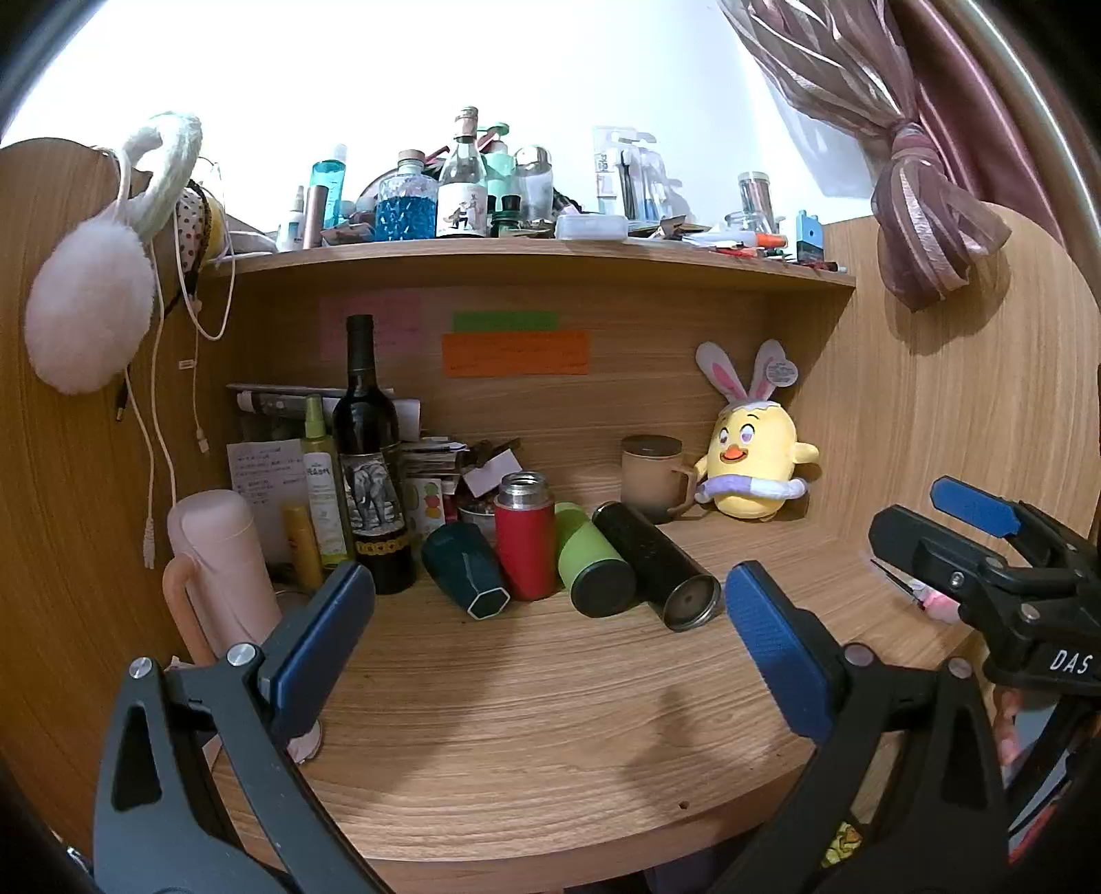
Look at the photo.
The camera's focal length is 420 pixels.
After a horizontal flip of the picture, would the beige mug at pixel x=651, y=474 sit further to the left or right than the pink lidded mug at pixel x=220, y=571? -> left
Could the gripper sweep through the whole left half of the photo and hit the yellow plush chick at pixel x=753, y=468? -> no
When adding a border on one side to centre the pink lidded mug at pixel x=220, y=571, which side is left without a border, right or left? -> right
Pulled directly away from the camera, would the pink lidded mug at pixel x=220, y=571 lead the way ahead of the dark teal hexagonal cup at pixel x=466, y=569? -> no
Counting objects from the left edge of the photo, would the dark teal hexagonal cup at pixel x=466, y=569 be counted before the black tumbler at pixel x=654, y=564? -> yes
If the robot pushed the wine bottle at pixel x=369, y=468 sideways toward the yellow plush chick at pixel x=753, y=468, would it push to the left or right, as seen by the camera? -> right
